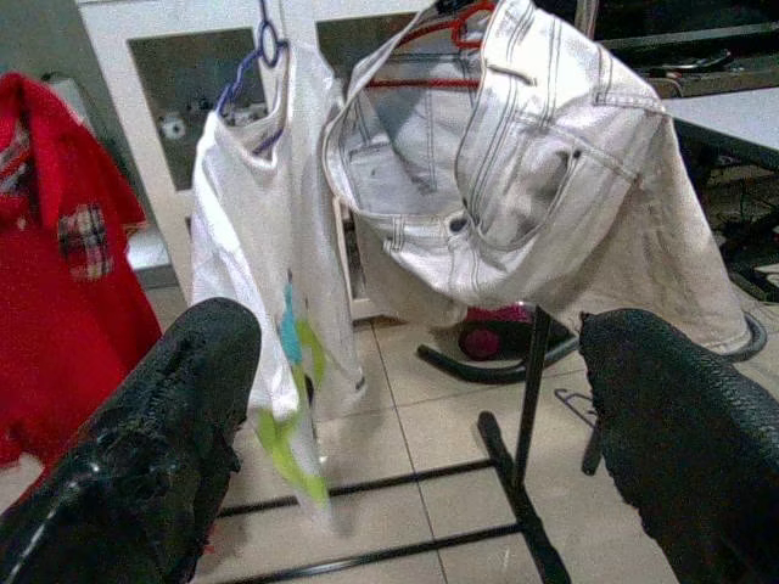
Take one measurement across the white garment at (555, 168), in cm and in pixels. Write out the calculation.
Actual span: about 38.3 cm
Edges: (325, 141), (690, 184)
Apparent span = sqrt((690 - 325)^2 + (184 - 141)^2) = 368 px
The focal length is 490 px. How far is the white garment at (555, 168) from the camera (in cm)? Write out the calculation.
Distance from the camera = focal length * actual span / apparent span = 490 * 38.3 / 368 = 51.0 cm
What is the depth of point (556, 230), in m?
0.492
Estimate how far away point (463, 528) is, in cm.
91.3
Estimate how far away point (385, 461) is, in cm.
103.4
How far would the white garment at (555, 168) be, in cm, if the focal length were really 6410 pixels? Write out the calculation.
Distance from the camera = focal length * actual span / apparent span = 6410 * 38.3 / 368 = 667.1 cm
